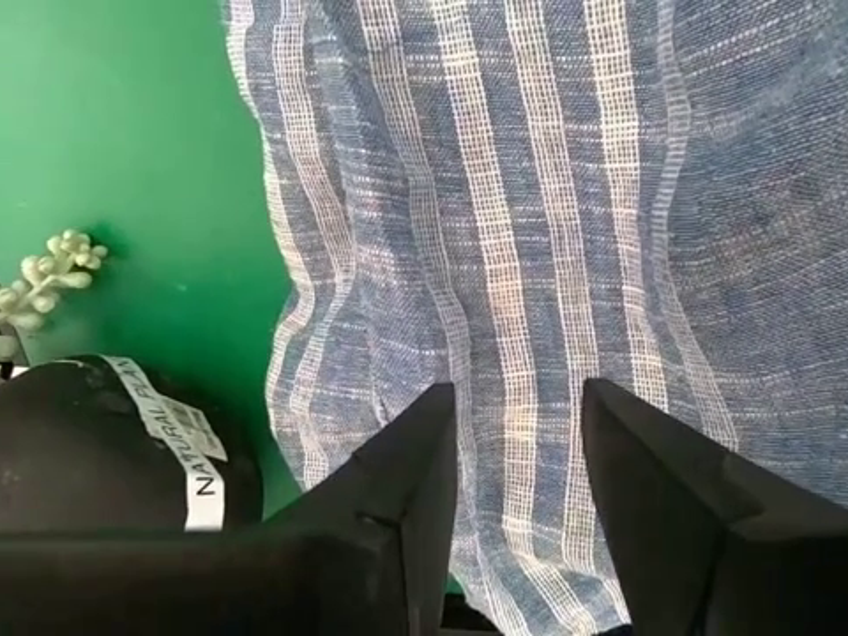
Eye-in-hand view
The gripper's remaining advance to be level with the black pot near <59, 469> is 2.1 centimeters.
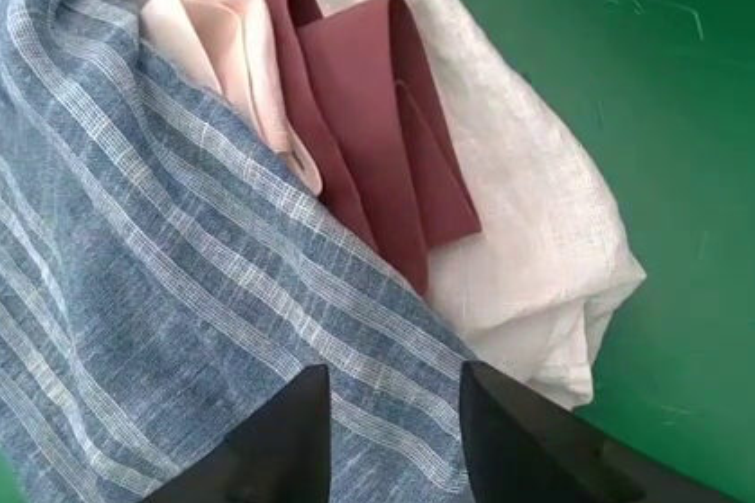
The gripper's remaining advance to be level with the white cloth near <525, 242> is 10.6 centimeters.
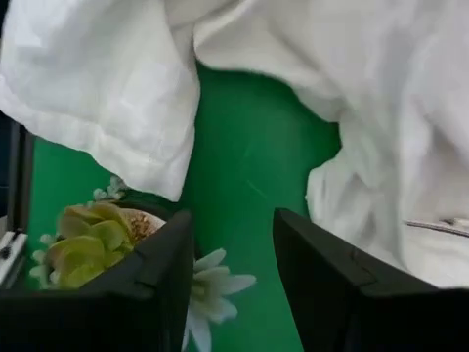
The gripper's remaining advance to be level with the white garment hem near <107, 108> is 13.0 centimeters.
